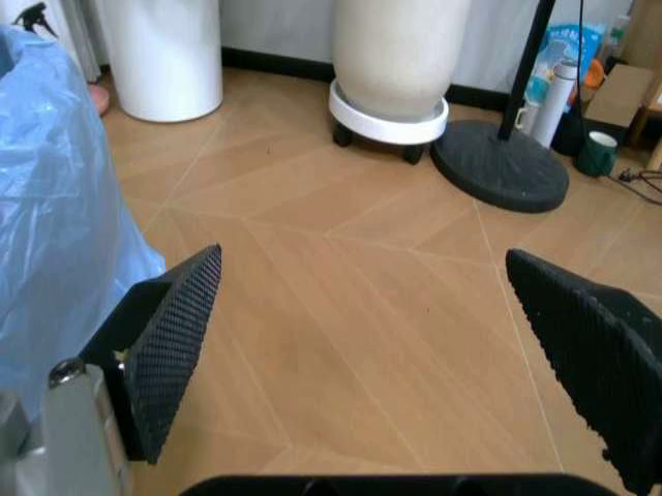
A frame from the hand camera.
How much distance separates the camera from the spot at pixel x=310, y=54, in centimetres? Close to 143.4 cm.
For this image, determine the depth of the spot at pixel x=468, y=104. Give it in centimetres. Its depth is about 144.2 cm.
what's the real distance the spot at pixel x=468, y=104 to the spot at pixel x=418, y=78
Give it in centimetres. I get 64.5 cm.
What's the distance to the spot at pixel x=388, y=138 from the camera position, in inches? It's 38.8 in away.
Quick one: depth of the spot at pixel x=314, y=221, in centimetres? Roughly 83.0 cm.
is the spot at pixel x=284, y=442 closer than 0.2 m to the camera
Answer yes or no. No
